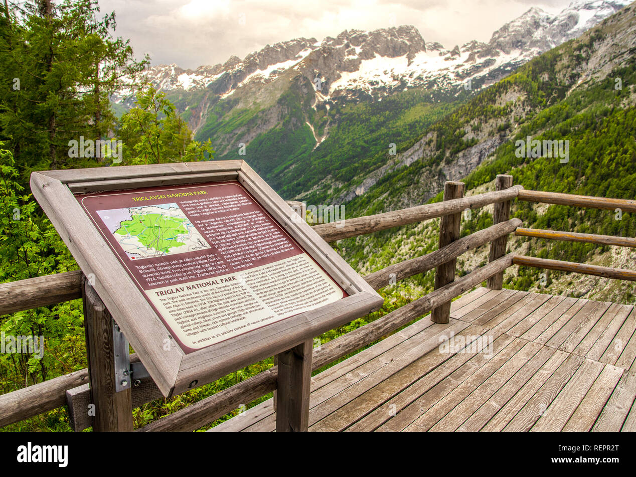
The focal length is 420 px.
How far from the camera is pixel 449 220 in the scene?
4.03m

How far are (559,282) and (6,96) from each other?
32.9 metres

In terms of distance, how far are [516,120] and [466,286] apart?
77.7 meters

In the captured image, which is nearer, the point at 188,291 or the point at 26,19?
the point at 188,291

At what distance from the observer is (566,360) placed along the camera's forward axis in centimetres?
363

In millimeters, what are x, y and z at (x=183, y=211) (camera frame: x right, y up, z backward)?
(-550, 108, -1694)

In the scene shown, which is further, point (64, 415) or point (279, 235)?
point (64, 415)

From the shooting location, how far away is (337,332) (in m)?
5.30

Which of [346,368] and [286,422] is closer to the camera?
[286,422]

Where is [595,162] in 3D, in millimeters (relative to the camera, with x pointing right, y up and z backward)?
(28742, 7887, -42969)

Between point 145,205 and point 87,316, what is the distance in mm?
466

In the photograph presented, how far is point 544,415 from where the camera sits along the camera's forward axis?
2.87 metres

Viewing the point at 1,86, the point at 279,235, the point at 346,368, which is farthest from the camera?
the point at 1,86

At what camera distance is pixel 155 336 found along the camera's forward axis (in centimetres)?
125

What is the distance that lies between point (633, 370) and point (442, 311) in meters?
1.61

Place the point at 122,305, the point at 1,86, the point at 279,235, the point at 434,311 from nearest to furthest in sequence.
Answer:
the point at 122,305 → the point at 279,235 → the point at 434,311 → the point at 1,86

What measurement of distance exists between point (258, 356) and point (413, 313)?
244 centimetres

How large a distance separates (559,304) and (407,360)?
96.2 inches

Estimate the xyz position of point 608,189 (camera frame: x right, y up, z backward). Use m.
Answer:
(27.23, 4.60, -38.88)

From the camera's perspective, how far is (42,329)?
397 centimetres

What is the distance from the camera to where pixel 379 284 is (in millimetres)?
3211

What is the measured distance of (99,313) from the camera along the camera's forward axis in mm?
1520

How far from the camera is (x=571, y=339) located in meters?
4.01
